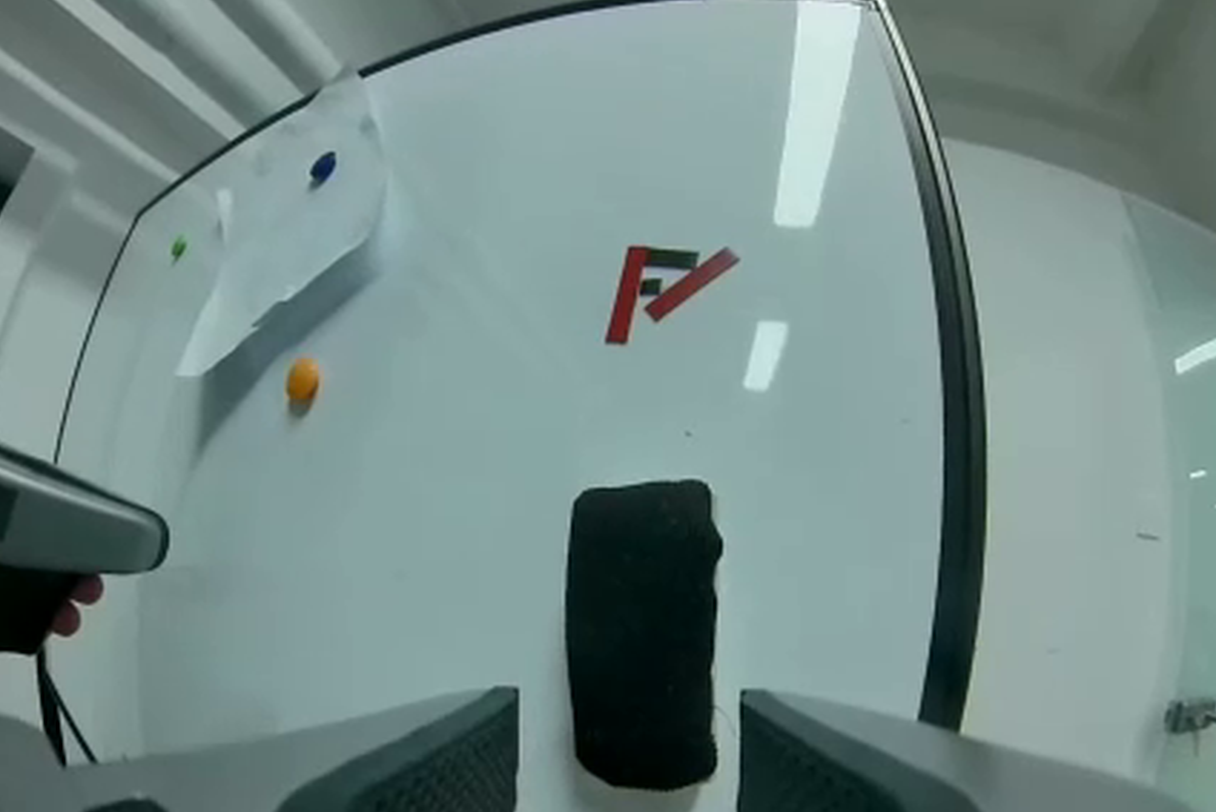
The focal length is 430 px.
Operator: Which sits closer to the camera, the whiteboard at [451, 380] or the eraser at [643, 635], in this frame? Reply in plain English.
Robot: Between the whiteboard at [451, 380] and the eraser at [643, 635], the one more in the foreground is the eraser.
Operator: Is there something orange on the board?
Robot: Yes, a round orange magnet.
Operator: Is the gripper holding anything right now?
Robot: No, its jaws look open and empty.
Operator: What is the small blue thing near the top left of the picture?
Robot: It looks like a blue magnet holding a sheet of paper.
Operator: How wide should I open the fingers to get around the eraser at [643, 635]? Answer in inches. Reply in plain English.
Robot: A gripper closing on the eraser at [643, 635] needs an opening of about 2.2 in.
